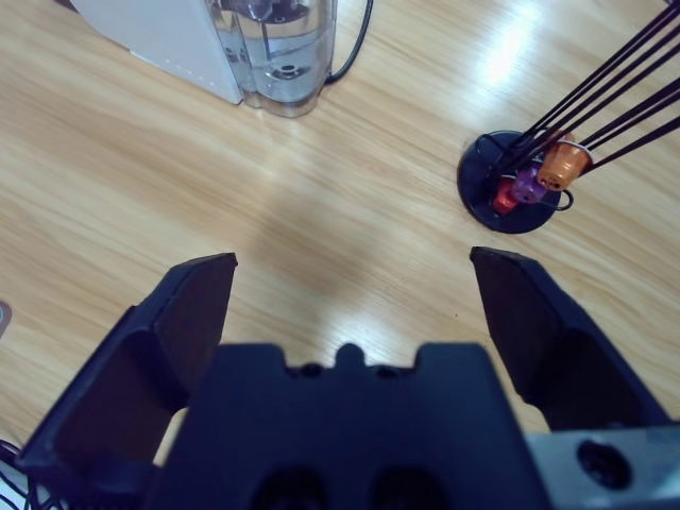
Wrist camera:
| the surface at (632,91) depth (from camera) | 36.4 centimetres |
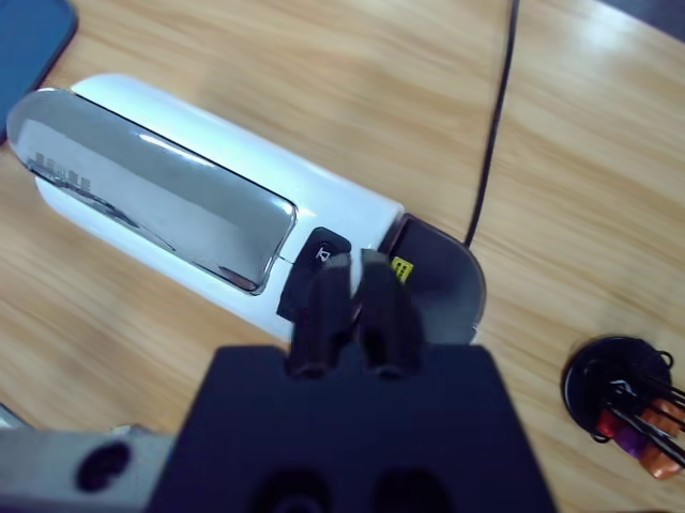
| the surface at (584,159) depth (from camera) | 33.3 centimetres |
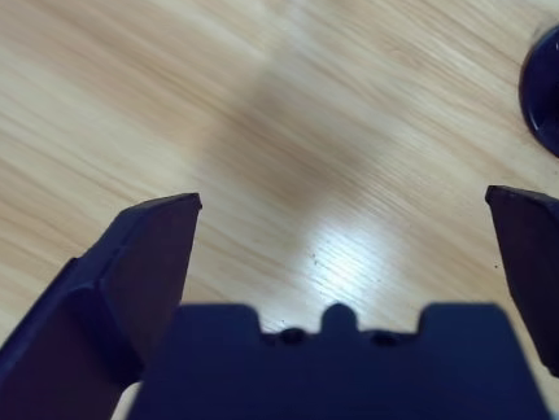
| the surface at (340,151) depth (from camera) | 28.0 centimetres |
